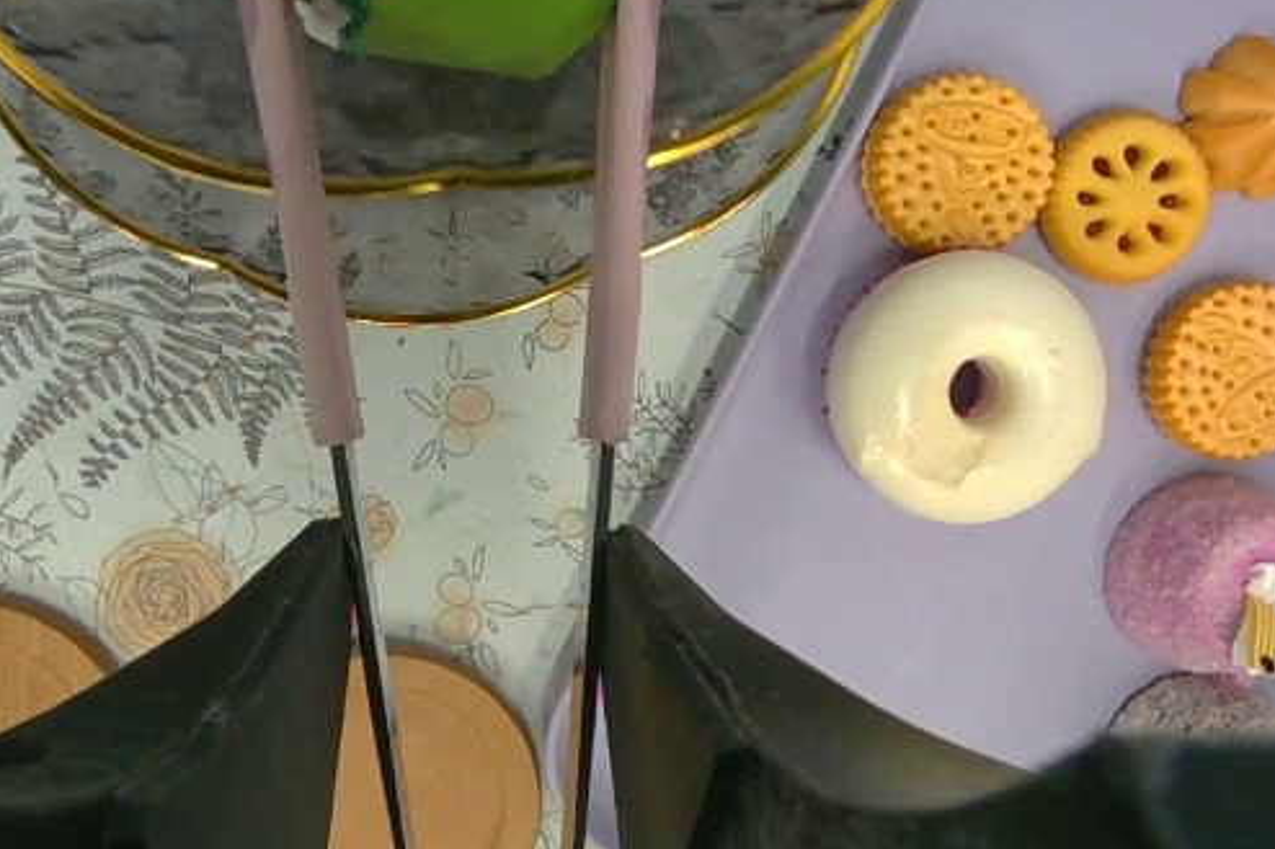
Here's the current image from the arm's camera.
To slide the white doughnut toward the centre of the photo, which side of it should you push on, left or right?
right
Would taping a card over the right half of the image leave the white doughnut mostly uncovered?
no
